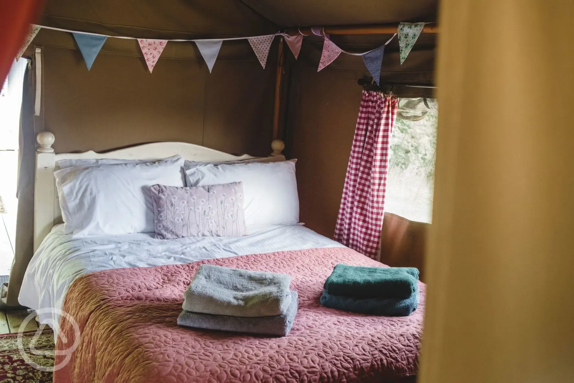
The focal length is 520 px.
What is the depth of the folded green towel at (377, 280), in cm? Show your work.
Opposite edges: (325, 280), (417, 285)
Physical size: about 35.2 cm
Size in the image = sqrt((417 - 325)^2 + (285 - 280)^2) = 92 px
Distance from the camera = focal length * physical size / size in the image = 520 * 35.2 / 92 = 199.0 cm
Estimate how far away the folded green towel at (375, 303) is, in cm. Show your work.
Opposite edges: (320, 303), (418, 301)
Physical size: about 37.2 cm
Size in the image = sqrt((418 - 320)^2 + (303 - 301)^2) = 98 px
Distance from the camera = focal length * physical size / size in the image = 520 * 37.2 / 98 = 197.4 cm
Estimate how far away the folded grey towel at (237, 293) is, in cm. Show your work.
Opposite edges: (187, 288), (290, 301)
Physical size: about 35.9 cm
Size in the image = sqrt((290 - 187)^2 + (301 - 288)^2) = 104 px
Distance from the camera = focal length * physical size / size in the image = 520 * 35.9 / 104 = 179.5 cm
